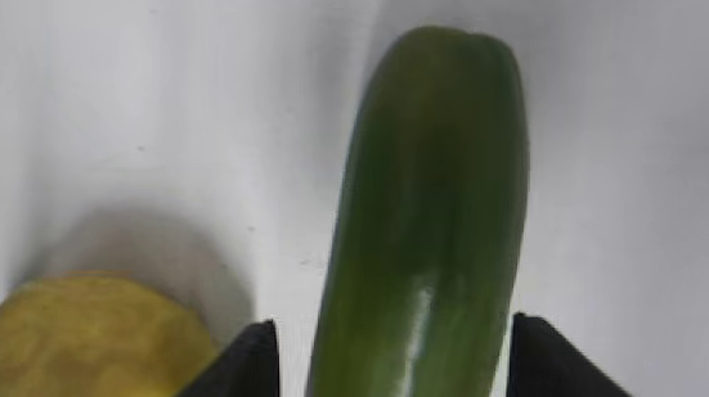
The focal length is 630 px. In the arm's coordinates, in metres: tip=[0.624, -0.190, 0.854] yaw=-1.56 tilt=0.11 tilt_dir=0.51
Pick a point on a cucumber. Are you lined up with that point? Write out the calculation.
Cucumber: pixel (427, 202)
Going straight down, the gripper lands at: (394, 312)
Gap right in the image ≈ 0.007 m
Gap up in the image ≈ 0.024 m
Image right, in the arm's axes = (cos(yaw), sin(yaw)) = (cos(-1.56), sin(-1.56)) = (0.011, -1.000)
Image up, in the arm's axes = (-sin(yaw), cos(yaw)) = (1.000, 0.011)
Move = gap right * image right + gap up * image up = 0.007 * (0.011, -1.000) + 0.024 * (1.000, 0.011) = (0.024, -0.007) m
New position = tip + move = (0.624, -0.190) + (0.024, -0.007) = (0.648, -0.197) m
Distance to move = sqrt(0.024^2 + (-0.007)^2) = 0.025 m
Lined up (within 0.02 m)? 0.025 >= 0.02, so no
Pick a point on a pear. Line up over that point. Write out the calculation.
Pear: pixel (73, 370)
Going straight down, the gripper lands at: (394, 312)
Gap right in the image ≈ -0.068 m
Gap up in the image ≈ -0.011 m
Image right, in the arm's axes = (cos(yaw), sin(yaw)) = (cos(-1.56), sin(-1.56)) = (0.011, -1.000)
Image up, in the arm's axes = (-sin(yaw), cos(yaw)) = (1.000, 0.011)
Move = gap right * image right + gap up * image up = -0.068 * (0.011, -1.000) + (-0.011) * (1.000, 0.011) = (-0.012, 0.068) m
New position = tip + move = (0.624, -0.190) + (-0.012, 0.068) = (0.612, -0.122) m
Distance to move = sqrt((-0.012)^2 + 0.068^2) = 0.069 m
Already lined up (within 0.02 m)? 0.069 >= 0.02, so no
